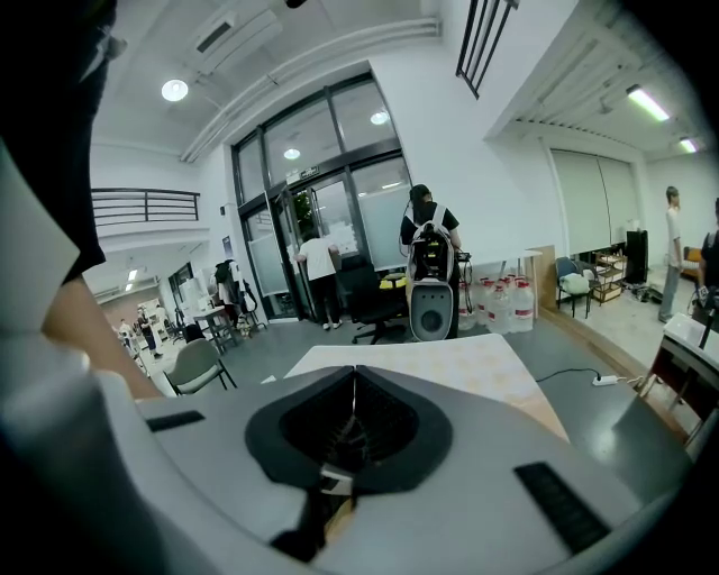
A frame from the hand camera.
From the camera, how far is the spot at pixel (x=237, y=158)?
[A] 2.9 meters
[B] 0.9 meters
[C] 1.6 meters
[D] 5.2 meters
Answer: [A]
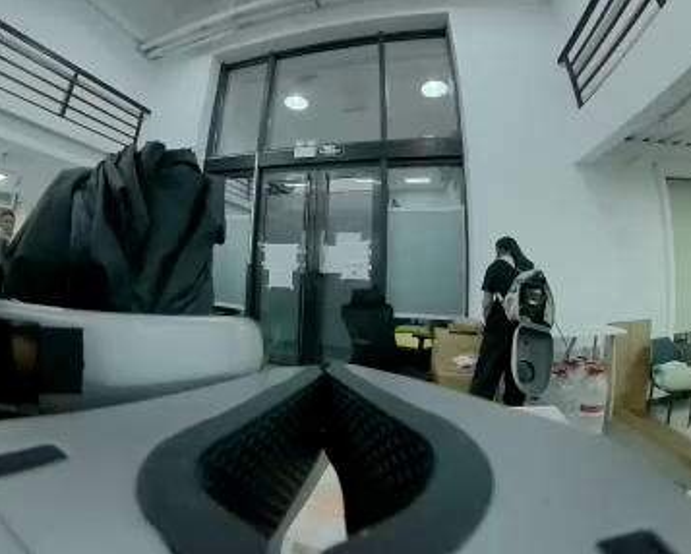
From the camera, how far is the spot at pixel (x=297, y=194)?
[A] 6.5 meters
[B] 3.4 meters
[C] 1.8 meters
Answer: [B]
